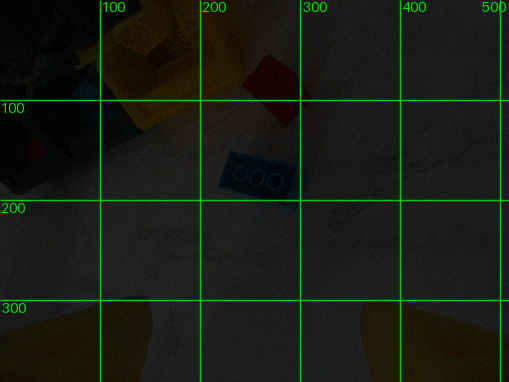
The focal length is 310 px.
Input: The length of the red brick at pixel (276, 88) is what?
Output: 4.8 centimeters
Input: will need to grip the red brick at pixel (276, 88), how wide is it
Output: 3.1 centimeters
